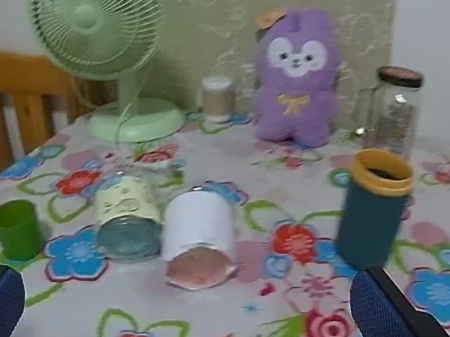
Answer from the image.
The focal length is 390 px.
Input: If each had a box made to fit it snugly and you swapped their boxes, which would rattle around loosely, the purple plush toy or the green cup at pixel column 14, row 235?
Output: The green cup.
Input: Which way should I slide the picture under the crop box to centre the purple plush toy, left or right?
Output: Left.
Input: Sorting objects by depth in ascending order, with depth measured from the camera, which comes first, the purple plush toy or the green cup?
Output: The green cup.
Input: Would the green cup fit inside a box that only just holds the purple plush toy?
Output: Yes.
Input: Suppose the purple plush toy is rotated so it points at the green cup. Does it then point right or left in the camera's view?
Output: Left.
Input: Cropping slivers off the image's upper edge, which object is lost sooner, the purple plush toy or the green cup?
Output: The purple plush toy.
